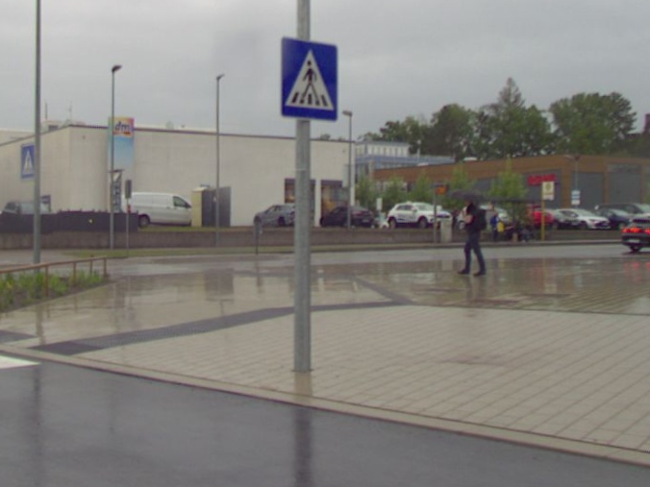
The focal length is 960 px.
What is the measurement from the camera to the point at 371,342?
10.6 metres

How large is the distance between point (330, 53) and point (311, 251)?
34592 millimetres

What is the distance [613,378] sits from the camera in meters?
8.55

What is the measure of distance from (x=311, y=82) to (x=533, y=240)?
4911 centimetres

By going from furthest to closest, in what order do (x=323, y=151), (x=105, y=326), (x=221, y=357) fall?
1. (x=323, y=151)
2. (x=105, y=326)
3. (x=221, y=357)

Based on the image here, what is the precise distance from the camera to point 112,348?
34.6 feet

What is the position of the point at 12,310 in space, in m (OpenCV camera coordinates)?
(-4.86, 1.04, 14.47)

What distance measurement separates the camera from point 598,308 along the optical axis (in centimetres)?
1325

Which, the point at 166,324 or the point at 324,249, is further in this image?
the point at 324,249

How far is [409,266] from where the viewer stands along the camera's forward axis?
56.5 meters

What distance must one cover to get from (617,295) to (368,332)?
5.06 metres

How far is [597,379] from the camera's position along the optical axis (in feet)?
27.9

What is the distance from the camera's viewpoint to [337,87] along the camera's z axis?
936 centimetres

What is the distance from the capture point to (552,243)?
5574 centimetres

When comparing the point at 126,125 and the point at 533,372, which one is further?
the point at 126,125

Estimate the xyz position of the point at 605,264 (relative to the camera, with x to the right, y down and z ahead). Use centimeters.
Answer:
(1697, 123, 6310)

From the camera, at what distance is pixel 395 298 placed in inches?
579

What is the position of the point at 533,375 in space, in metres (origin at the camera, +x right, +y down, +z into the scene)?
(1.77, 1.11, 8.86)

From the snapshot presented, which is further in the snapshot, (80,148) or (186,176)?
(186,176)

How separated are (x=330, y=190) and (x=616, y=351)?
65161 millimetres

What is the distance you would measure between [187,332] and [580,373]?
4.80 m

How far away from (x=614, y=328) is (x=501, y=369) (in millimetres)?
2872

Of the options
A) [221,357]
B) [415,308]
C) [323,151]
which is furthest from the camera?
[323,151]
